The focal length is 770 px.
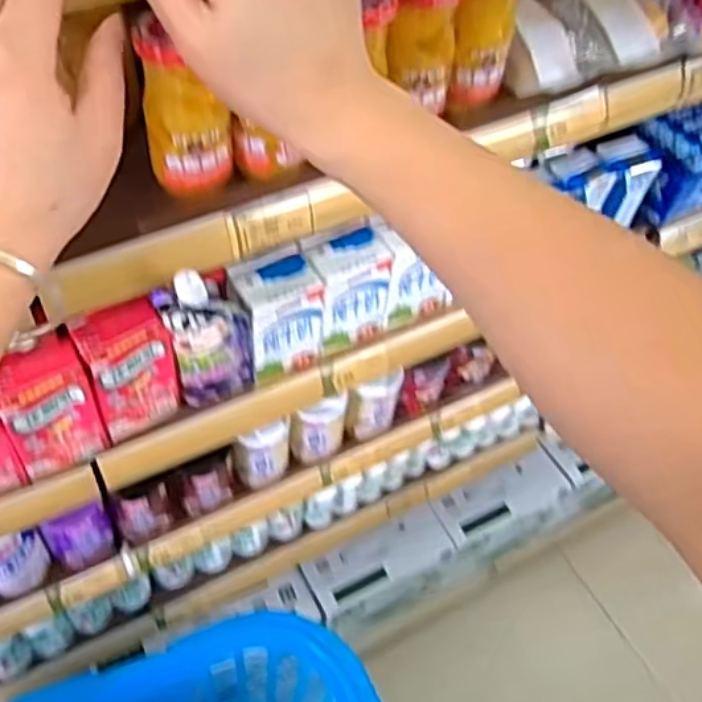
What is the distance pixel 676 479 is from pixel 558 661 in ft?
4.602

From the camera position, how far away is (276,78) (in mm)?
300

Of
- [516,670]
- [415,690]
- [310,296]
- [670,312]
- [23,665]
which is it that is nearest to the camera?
[670,312]

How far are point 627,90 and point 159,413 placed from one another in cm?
49.1

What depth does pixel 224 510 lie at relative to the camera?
829 mm

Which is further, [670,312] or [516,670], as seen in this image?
[516,670]

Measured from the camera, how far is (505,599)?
1.677m

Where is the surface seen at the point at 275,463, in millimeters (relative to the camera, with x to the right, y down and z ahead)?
(-82, 116, 810)

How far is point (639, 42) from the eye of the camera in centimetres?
66.4

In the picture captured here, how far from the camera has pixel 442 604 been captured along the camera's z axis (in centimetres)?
178.5

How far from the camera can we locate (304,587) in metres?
1.181

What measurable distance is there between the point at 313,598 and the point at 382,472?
0.929ft

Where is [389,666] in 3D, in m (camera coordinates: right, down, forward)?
(0.083, 0.753, 1.908)

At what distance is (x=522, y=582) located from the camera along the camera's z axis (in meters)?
1.625

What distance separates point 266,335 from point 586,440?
345 millimetres

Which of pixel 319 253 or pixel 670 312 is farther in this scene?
pixel 319 253

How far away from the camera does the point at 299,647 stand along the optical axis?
81.9cm

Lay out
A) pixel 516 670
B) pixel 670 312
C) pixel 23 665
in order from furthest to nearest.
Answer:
pixel 516 670, pixel 23 665, pixel 670 312

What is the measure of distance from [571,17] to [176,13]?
463 millimetres

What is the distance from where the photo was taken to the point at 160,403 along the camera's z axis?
2.071 feet

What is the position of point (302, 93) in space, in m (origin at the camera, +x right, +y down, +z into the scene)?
(-0.021, -0.104, 0.302)

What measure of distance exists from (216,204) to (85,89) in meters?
0.270

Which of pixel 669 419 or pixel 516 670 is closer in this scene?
pixel 669 419
